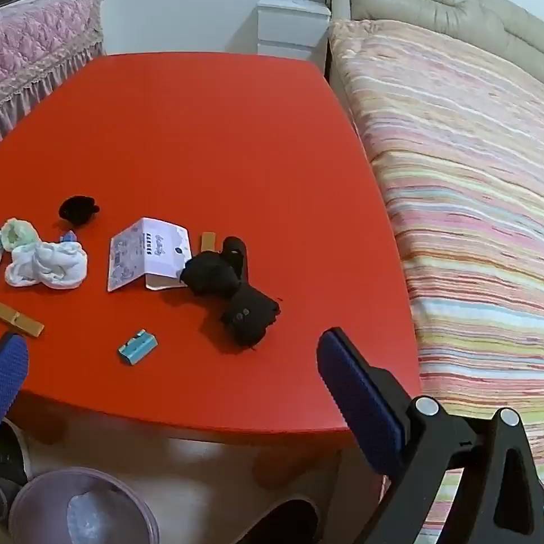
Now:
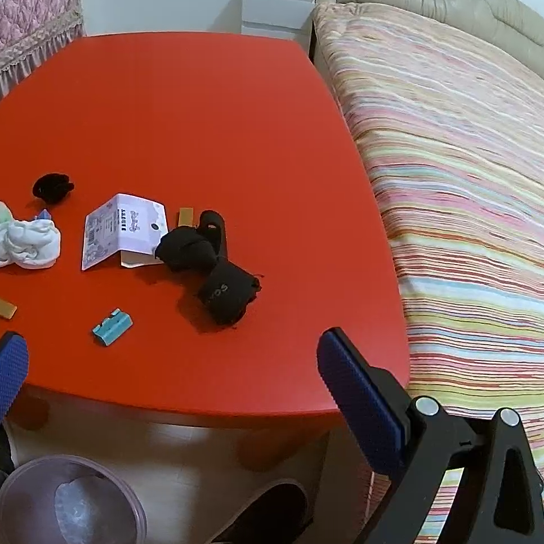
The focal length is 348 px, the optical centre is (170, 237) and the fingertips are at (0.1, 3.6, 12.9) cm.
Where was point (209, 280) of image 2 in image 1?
[231, 304]
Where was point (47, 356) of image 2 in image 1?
[71, 373]
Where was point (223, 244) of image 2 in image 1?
[245, 269]
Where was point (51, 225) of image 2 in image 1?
[78, 247]
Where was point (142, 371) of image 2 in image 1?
[164, 389]
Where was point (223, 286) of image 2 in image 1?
[245, 311]
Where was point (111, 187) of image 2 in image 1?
[136, 210]
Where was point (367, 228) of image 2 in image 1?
[381, 251]
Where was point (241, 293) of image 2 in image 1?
[262, 317]
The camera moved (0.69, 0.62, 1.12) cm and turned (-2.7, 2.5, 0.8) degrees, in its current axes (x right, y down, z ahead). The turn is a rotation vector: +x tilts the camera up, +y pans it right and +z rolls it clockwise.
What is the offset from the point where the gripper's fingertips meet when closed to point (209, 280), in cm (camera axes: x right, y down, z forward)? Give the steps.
Same point in image 1: (231, 304)
Lens distortion: small
With the camera's turn undone = (231, 304) rotated by (2.7, -2.5, -0.8) degrees = (216, 286)
Disparity in x = 216 - 209 = 7 px, too small to triangulate
Depth ≈ 22.5 cm
Right of the camera = (x - centre x) * depth / focal length = (209 - 170) * 22.5 / 348 = 2.5 cm
Down from the camera = (y - centre y) * depth / focal length = (280 - 237) * 22.5 / 348 = 2.8 cm
Offset = (right, down, depth) - fingertips = (2.5, 2.8, 22.5) - (0.1, 3.6, 12.9) = (2.4, -0.8, 9.6) cm
Would closing now pinch that exact spot? no
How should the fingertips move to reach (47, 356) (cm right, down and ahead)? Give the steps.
Same point in image 1: (71, 373)
Lens distortion: too large to triangulate
Depth ≈ 22.6 cm
Right of the camera ≈ -8.7 cm
Down from the camera ≈ 8.5 cm
Offset = (right, down, depth) - fingertips = (-8.7, 8.5, 22.6) - (0.1, 3.6, 12.9) = (-8.8, 4.9, 9.7) cm
Would closing now pinch that exact spot? no
